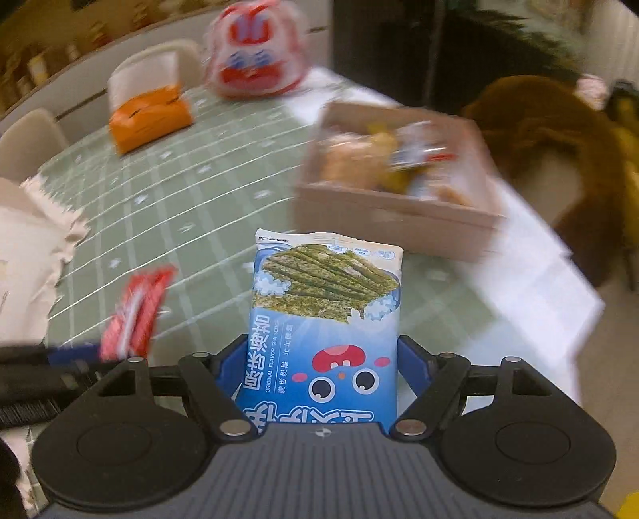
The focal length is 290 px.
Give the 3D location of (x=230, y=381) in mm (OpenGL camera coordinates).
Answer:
(-34, -41, -100)

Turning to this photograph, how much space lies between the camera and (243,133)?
0.437 metres

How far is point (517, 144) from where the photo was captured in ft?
1.730

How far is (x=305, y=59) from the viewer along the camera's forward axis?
47.0 centimetres

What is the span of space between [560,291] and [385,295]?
10.84 inches

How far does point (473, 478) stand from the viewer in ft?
0.124

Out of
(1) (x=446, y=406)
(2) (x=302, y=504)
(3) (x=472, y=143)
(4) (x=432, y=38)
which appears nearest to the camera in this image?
(2) (x=302, y=504)

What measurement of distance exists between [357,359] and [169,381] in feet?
0.248

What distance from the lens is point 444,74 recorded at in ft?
5.971

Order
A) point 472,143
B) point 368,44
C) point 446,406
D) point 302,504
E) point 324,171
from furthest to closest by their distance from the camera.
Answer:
1. point 368,44
2. point 472,143
3. point 324,171
4. point 446,406
5. point 302,504

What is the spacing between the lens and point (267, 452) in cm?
4.9

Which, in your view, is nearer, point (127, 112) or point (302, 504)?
point (302, 504)

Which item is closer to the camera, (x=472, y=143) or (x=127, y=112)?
(x=472, y=143)

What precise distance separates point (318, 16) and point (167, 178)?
1299 mm

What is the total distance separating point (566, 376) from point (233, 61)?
68.9 centimetres

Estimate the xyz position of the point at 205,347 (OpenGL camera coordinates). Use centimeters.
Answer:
(-10.1, -6.7, -23.8)

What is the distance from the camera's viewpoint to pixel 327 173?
283 mm

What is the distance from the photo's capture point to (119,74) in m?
0.361

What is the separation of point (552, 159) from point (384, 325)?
0.649 meters

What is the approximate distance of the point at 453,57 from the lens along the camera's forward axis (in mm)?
1635

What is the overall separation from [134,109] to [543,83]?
871mm

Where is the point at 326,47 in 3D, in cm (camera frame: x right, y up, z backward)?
(1.6, 112.5, -120.4)

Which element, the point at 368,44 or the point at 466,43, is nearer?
the point at 466,43
